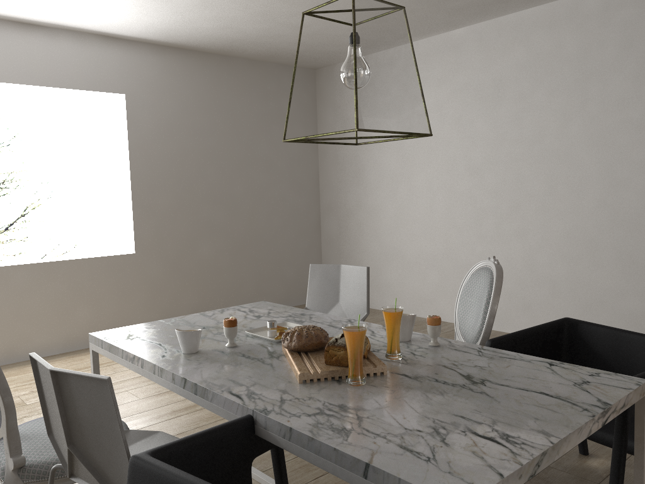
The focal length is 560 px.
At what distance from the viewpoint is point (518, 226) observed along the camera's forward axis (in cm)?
417

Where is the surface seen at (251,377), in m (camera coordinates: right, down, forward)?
(-0.21, 0.40, 1.64)

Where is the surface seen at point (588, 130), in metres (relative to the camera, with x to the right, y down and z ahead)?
(1.78, -0.74, 3.73)

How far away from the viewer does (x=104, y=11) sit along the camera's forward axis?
3.73 metres

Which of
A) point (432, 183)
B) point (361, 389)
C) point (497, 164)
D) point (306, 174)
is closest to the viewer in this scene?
point (361, 389)

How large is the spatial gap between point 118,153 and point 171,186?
495 millimetres

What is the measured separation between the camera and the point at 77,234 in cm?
460

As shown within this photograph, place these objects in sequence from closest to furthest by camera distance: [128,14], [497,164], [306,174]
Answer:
[128,14] → [497,164] → [306,174]

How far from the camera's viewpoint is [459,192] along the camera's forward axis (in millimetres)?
4525

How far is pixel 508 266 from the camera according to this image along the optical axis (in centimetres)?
426

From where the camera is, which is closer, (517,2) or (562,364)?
(562,364)

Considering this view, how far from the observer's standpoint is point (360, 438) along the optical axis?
47.6 inches

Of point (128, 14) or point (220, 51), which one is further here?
point (220, 51)

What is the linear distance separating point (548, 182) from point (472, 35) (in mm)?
1307

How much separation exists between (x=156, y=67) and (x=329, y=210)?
2137mm

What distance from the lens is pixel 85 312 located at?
427 cm

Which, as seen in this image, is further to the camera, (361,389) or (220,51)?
(220,51)

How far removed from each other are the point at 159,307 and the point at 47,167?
4.66 ft

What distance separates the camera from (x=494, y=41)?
4185mm

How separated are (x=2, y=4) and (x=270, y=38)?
73.9 inches

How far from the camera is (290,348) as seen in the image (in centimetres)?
178

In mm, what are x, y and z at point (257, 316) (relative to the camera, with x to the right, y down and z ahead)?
(-286, 330, 2472)

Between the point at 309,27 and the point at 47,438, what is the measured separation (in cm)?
344
